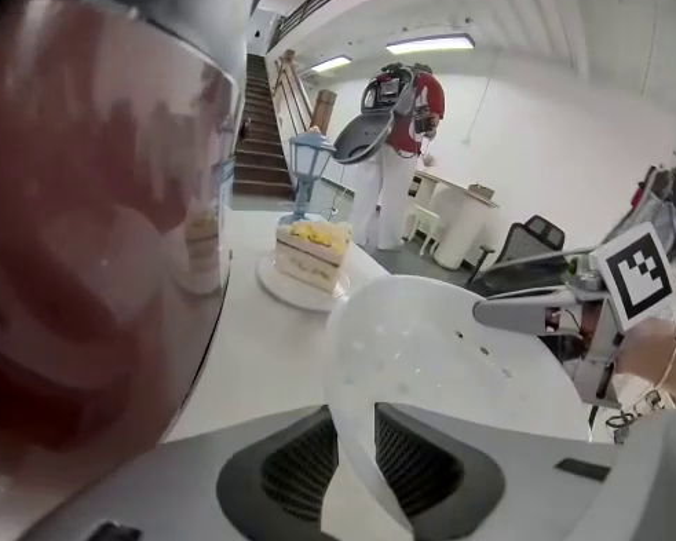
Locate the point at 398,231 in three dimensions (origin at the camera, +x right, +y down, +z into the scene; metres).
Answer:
(0.496, -0.327, 1.670)

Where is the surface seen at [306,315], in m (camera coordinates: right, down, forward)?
(-0.035, 0.049, 0.219)

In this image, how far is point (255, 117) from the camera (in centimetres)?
274.1

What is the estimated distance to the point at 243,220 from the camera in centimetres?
39.3

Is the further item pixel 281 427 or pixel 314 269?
pixel 314 269

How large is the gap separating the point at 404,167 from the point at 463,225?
816 millimetres

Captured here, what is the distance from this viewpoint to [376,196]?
152.7 cm

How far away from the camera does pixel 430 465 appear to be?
0.169ft

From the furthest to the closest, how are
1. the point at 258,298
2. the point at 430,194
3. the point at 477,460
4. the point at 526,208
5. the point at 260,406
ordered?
the point at 430,194 > the point at 526,208 > the point at 258,298 > the point at 260,406 > the point at 477,460

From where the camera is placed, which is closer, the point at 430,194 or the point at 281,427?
the point at 281,427

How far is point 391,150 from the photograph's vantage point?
4.160 ft

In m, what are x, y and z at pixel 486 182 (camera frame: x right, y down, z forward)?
(1.514, -0.970, 1.806)

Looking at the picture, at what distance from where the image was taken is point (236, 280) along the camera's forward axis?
23.7cm

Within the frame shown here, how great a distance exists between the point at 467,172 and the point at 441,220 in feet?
2.303

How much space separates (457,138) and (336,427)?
2.851 m

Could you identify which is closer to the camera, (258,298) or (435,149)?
(258,298)

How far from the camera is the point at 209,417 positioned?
10.9cm

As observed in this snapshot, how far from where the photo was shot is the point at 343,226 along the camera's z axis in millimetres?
263

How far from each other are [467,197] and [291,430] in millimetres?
2076

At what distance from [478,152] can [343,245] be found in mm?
2528

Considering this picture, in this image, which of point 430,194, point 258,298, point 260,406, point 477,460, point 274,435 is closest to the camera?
point 477,460

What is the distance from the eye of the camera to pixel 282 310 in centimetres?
21.7

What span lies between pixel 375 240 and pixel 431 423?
174.8 centimetres
